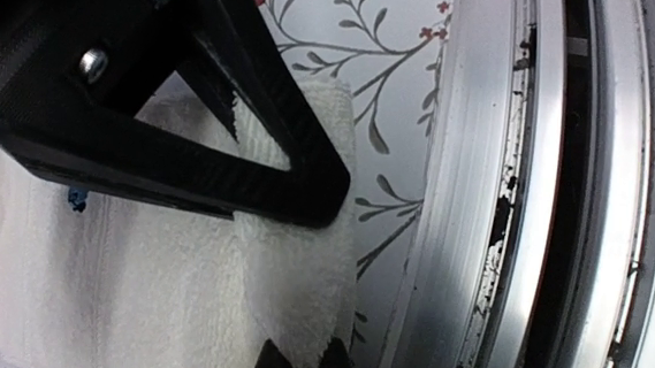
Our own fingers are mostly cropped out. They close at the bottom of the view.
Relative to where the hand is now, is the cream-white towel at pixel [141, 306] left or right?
left
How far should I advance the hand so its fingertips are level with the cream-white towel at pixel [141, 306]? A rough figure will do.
about 3 centimeters
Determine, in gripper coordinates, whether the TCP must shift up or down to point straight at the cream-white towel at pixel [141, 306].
down
